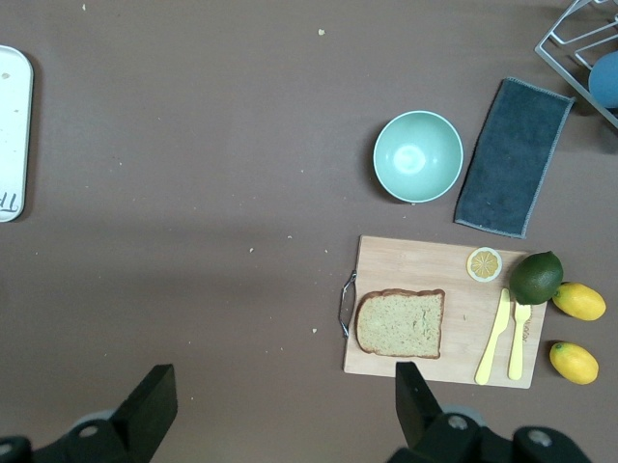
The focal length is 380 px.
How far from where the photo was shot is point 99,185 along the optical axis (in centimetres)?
58.8

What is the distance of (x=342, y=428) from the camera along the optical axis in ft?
2.144

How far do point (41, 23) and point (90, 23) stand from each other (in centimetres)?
7.2

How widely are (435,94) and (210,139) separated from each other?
0.360 metres

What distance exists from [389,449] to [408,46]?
2.227ft

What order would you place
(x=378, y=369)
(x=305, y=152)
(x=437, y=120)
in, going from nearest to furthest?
(x=437, y=120)
(x=305, y=152)
(x=378, y=369)

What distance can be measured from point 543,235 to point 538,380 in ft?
0.844

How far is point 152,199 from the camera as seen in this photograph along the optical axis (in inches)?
23.33

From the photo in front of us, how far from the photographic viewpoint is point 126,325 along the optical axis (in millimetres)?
619

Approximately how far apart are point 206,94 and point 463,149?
395 millimetres

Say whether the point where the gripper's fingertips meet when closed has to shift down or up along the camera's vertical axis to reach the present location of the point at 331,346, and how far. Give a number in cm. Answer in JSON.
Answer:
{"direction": "down", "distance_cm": 13.3}

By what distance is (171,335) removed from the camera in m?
0.623

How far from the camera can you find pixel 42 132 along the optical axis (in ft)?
1.887

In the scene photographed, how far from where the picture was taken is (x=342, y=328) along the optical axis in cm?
62.9

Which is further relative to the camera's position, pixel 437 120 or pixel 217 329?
pixel 217 329

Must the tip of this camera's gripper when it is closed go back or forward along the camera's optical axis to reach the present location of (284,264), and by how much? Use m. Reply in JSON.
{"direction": "forward", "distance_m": 0.448}

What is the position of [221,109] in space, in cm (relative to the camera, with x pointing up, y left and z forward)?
(19.2, 13.9, 57.7)

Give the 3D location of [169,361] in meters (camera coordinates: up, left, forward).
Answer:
(-0.217, 0.240, 0.629)

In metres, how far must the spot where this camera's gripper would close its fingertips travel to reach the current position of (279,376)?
0.511

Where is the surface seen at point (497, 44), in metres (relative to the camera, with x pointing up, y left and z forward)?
(0.292, -0.289, 0.574)

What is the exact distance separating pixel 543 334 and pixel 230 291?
1.770ft

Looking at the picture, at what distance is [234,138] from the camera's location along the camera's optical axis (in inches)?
22.97

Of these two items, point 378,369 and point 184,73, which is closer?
point 184,73

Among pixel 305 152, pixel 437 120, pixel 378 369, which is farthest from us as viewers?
pixel 378 369

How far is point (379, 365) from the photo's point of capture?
626 millimetres

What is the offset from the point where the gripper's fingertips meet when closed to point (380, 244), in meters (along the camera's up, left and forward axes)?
(0.041, -0.122, 0.435)
